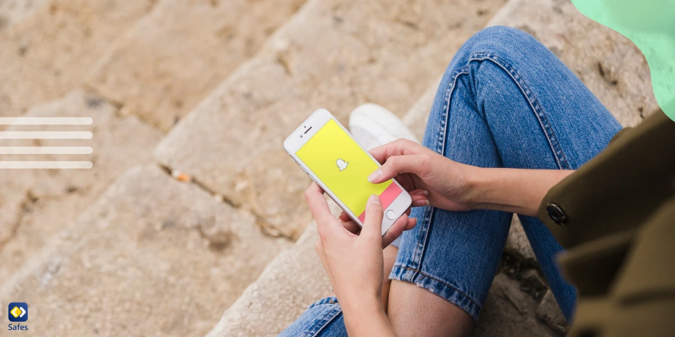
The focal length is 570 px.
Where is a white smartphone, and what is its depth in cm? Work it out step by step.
Position in the image: (343, 168)
Endpoints: (298, 127), (397, 218)
Size in the image = √((397 - 298)² + (218 - 127)²) = 134 px
Real size ≈ 14.2 cm
Depth = focal length × real size / size in the image = 570 × 14.2 / 134 = 60.4 cm
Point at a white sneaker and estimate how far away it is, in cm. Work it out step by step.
Position in the image: (377, 126)
Endpoints: (349, 119), (418, 140)
Size in the image = √((418 - 349)² + (140 - 119)²) = 72 px
Real size ≈ 10.1 cm
Depth = focal length × real size / size in the image = 570 × 10.1 / 72 = 80.0 cm
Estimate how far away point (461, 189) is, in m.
0.563
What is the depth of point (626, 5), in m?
0.452
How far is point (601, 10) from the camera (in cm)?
47.0
